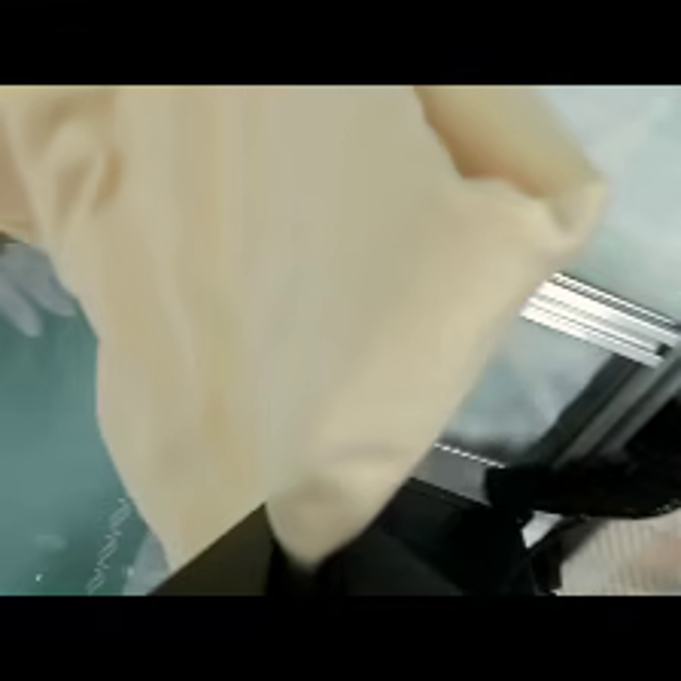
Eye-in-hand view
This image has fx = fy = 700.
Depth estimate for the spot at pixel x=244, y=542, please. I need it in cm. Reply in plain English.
The depth of the spot at pixel x=244, y=542 is 16 centimetres.
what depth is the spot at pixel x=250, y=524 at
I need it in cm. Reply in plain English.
The camera sees the spot at pixel x=250, y=524 at a depth of 17 centimetres.
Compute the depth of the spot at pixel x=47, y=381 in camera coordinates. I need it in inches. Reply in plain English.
The camera sees the spot at pixel x=47, y=381 at a depth of 16 inches.
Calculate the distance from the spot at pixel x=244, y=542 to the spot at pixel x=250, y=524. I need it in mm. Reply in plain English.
The distance separating the spot at pixel x=244, y=542 and the spot at pixel x=250, y=524 is roughly 12 millimetres.
